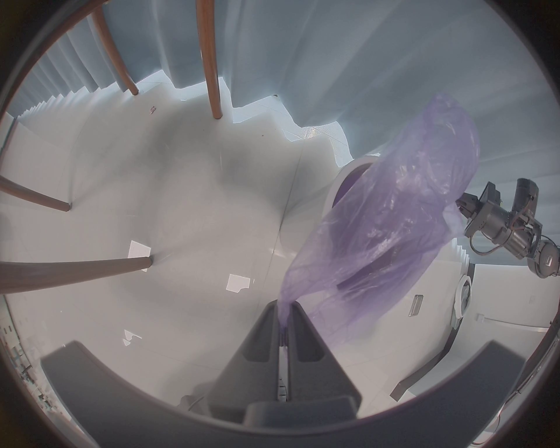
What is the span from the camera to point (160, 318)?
0.995 feet

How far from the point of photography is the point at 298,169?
41.1 centimetres

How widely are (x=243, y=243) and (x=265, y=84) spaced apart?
40.9 cm

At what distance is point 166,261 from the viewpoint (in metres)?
0.315

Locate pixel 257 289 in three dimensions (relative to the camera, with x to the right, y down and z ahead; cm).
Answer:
(-5.5, 16.9, 36.9)

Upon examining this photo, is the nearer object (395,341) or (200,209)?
(200,209)

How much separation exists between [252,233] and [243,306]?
191 millimetres

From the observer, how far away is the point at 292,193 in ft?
1.319

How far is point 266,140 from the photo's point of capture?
0.392m

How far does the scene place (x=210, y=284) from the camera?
0.340 meters

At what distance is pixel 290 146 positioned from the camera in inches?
16.09

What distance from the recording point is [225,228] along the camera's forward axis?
356 millimetres

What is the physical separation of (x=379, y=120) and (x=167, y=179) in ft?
1.808

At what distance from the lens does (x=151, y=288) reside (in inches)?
11.95

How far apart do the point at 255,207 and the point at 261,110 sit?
0.304 metres

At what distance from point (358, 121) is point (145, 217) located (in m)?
0.621

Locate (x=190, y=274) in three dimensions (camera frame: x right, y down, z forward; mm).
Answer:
(-217, 122, 329)

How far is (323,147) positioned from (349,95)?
0.181 m

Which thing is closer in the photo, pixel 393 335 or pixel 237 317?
pixel 237 317

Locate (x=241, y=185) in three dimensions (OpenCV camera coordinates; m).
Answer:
(-0.094, -0.097, 0.369)

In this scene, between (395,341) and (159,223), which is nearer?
(159,223)
